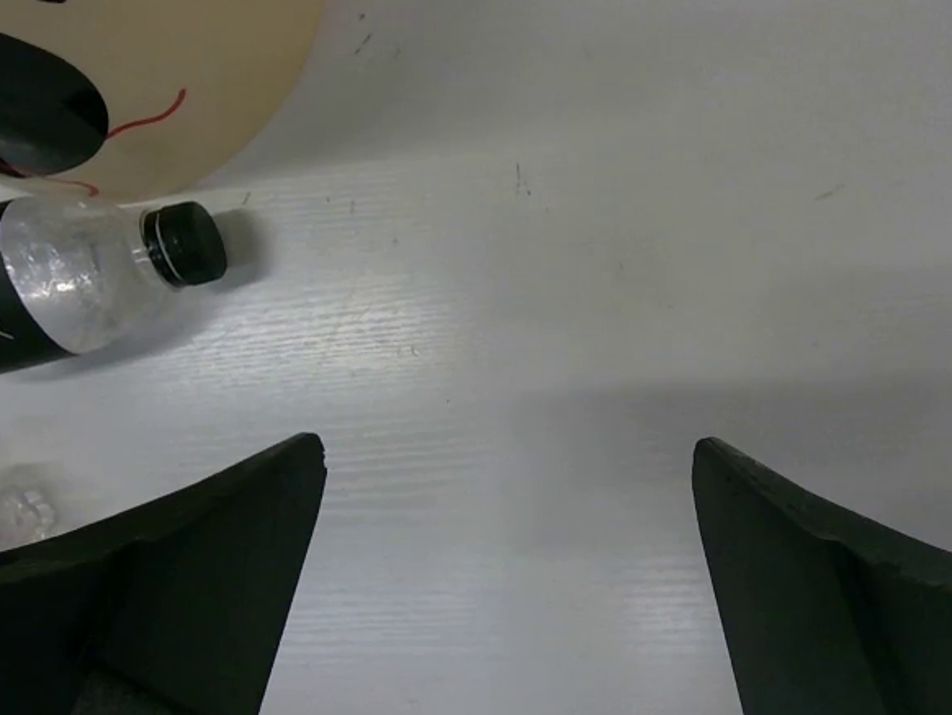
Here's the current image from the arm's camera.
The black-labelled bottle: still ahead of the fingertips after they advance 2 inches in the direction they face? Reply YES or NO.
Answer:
YES
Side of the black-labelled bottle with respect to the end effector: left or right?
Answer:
Left
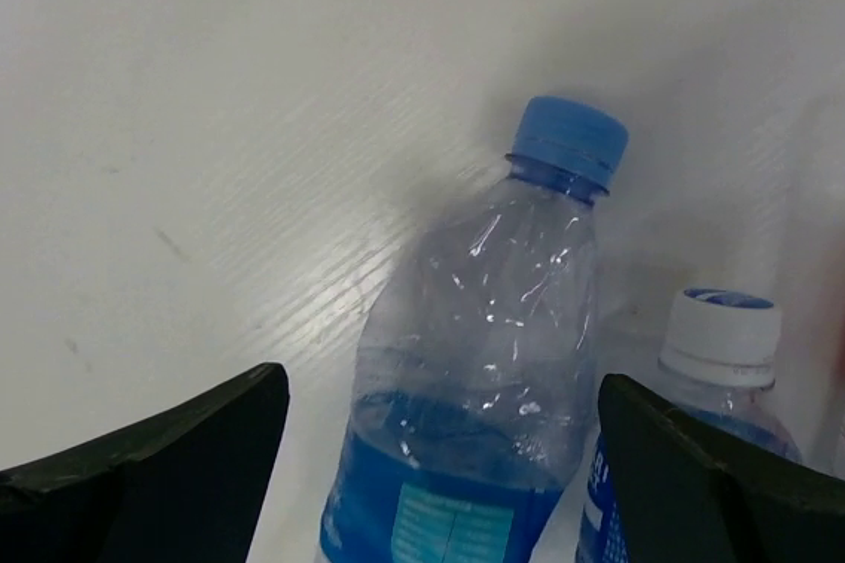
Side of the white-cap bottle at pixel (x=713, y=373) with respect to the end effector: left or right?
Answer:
Right
